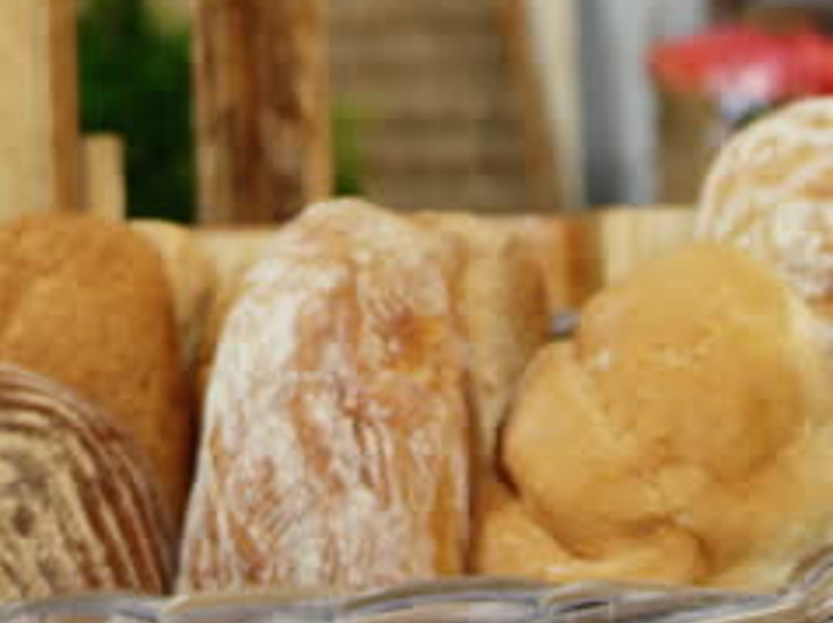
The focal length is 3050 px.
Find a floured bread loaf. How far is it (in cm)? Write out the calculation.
Position in the image: (334, 414)
Edges: (302, 586), (372, 208)
Size in the image = √((372 - 302)² + (586 - 208)²) = 384 px
Actual size ≈ 17.0 cm
Distance = focal length × actual size / size in the image = 3050 × 17.0 / 384 = 135.0 cm
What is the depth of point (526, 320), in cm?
147.7
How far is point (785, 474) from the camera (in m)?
1.327
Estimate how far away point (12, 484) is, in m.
1.320
